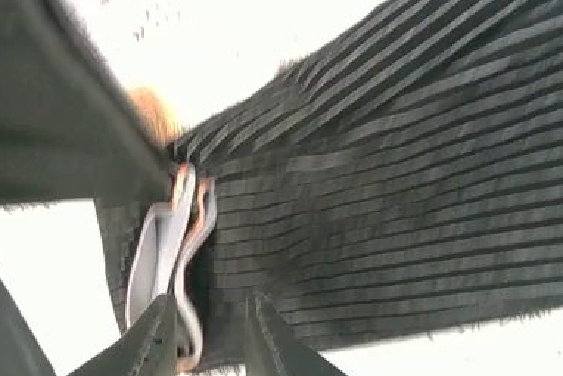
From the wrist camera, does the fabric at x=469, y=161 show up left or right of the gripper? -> Right
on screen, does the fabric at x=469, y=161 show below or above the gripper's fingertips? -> Above
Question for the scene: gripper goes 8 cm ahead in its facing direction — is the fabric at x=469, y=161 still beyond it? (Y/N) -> N
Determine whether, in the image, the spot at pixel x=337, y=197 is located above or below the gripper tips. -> Above
